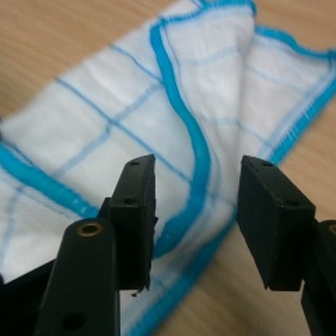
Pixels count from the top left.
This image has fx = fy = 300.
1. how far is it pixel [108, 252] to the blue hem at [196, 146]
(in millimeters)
96 millimeters
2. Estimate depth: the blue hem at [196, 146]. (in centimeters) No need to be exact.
15 centimeters
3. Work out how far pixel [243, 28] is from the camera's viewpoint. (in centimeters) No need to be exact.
19 centimeters
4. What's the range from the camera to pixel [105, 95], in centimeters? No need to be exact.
18 centimeters
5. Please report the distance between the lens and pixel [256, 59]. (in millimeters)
203 millimeters
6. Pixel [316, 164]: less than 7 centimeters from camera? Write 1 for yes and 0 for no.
0
